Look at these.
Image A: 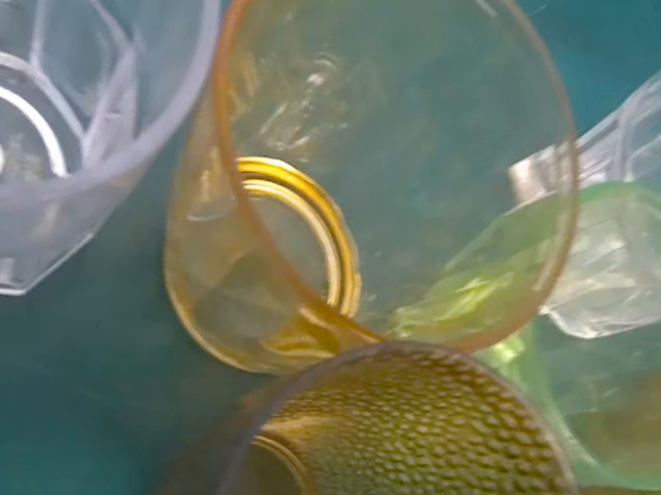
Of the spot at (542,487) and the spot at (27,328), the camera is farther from the spot at (27,328).
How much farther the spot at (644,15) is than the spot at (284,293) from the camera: 20 centimeters.
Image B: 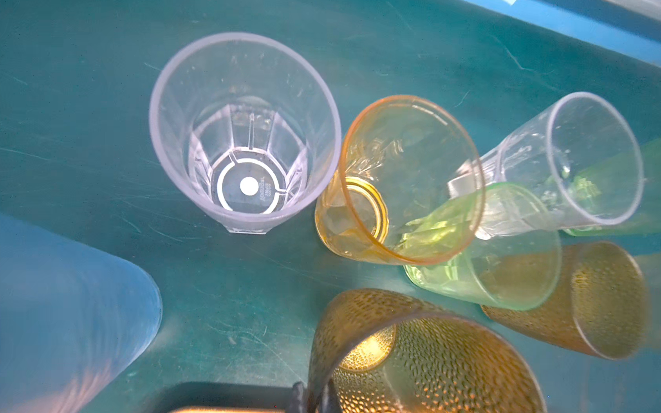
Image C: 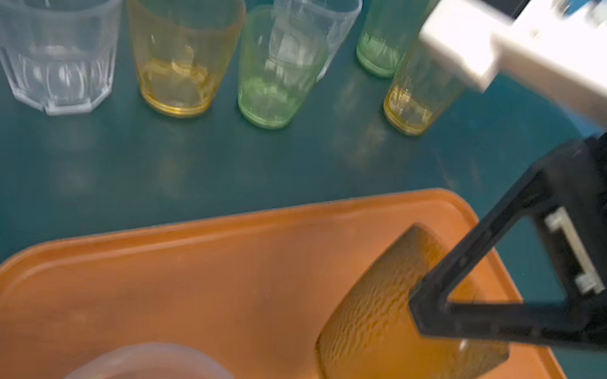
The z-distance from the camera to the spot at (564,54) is 13 centimeters.
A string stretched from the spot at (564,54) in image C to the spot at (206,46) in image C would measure 25 centimeters.
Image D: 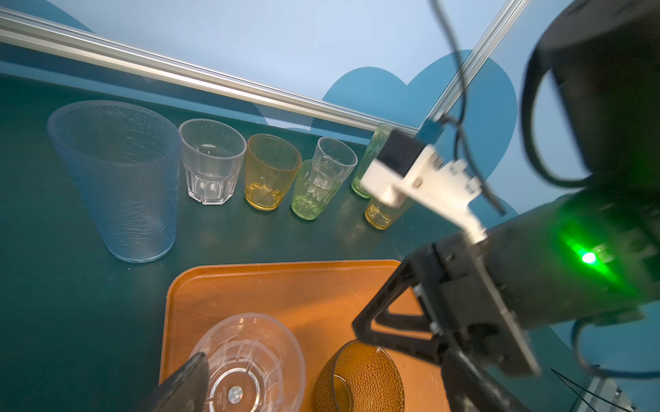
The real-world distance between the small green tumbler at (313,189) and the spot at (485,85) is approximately 65 centimeters.
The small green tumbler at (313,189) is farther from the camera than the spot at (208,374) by 30 centimeters.
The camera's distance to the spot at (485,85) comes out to 71 centimeters.
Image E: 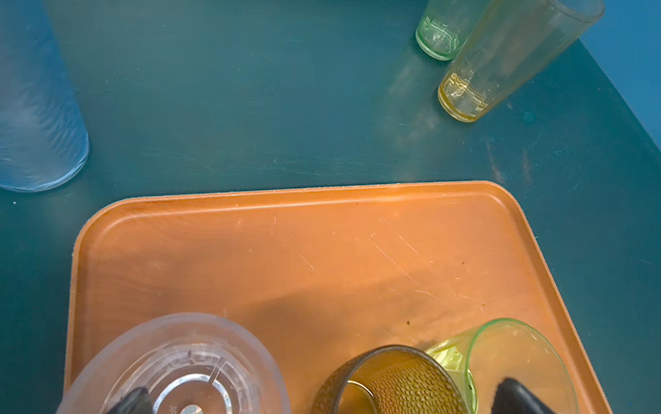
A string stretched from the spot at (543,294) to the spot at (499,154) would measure 15 centimeters.
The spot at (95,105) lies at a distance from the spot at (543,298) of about 41 centimeters.
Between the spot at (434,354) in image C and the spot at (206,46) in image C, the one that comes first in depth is the spot at (434,354) in image C.
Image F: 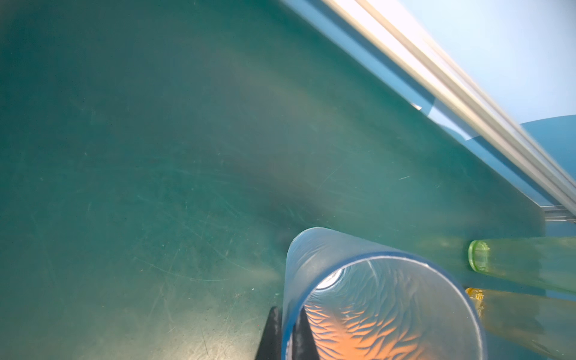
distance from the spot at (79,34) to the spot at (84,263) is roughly 19 centimeters
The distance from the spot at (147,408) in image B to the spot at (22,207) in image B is 14 centimeters.
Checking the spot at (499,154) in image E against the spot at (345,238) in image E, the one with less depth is the spot at (345,238) in image E.
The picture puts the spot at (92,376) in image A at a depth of 19 centimeters.
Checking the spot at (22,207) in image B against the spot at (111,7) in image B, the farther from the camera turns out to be the spot at (111,7) in image B.
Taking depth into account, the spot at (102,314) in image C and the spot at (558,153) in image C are 26 centimeters apart.
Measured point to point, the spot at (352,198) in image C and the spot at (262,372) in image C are 16 centimeters apart.
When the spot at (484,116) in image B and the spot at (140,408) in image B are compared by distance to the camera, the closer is the spot at (140,408) in image B.
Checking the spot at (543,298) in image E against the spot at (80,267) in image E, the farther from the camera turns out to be the spot at (543,298) in image E.
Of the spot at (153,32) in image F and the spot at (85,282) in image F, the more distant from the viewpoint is the spot at (153,32) in image F.
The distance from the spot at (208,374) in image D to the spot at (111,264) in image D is 24 centimeters.
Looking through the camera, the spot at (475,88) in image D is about 73 centimeters away.
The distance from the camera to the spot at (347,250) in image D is 40 centimeters.
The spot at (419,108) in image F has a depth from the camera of 37 centimeters.
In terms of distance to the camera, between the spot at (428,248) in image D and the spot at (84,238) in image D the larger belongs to the spot at (84,238) in image D.
